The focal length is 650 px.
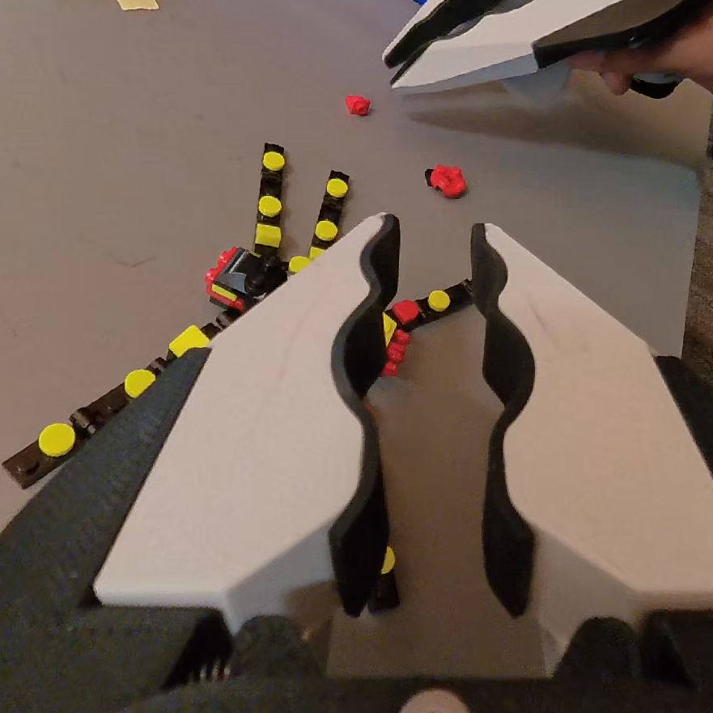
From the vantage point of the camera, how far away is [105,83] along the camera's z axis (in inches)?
10.15

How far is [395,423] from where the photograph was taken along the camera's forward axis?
0.22m

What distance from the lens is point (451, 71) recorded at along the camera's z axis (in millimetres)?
255

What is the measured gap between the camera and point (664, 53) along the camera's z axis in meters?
0.25

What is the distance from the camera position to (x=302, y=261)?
215 mm

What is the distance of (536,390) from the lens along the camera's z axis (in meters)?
0.09

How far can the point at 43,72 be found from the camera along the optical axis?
0.25 metres

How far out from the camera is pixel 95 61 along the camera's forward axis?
0.859ft
